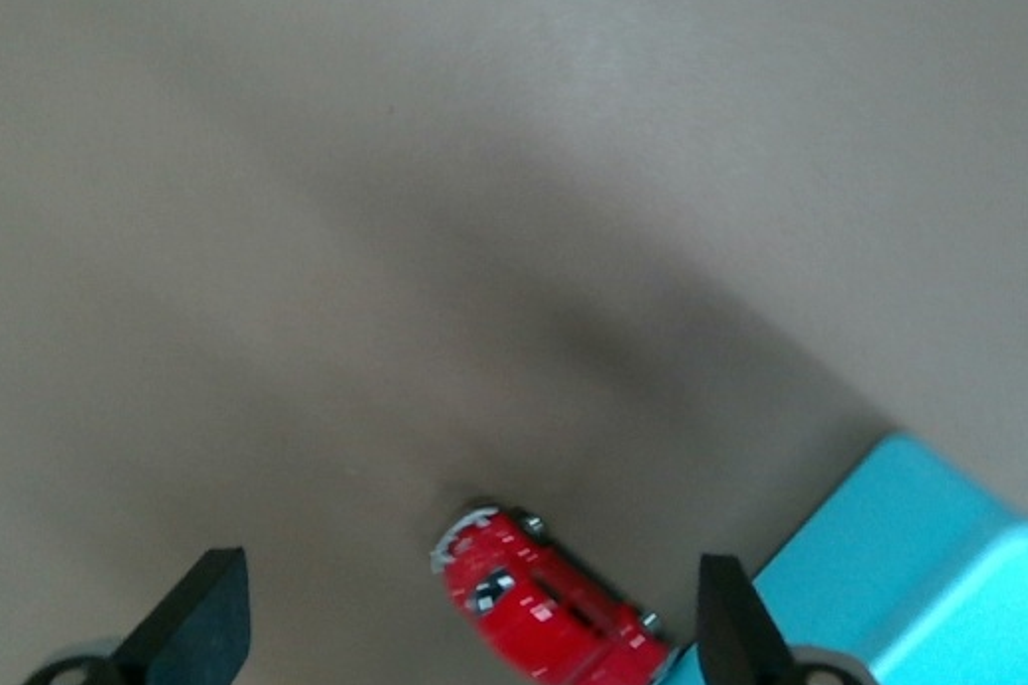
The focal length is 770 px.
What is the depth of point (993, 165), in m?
0.30
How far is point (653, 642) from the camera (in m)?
0.33
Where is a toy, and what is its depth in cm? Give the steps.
Position in the image: (550, 616)
Edge pixels: (506, 660), (586, 566)
Size in the image = √((586 − 506)² + (660 − 566)²) = 123 px
Actual size ≈ 5.1 cm
Depth = focal length × actual size ÷ size in the image = 770 × 5.1 ÷ 123 = 31.9 cm
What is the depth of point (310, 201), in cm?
31.8
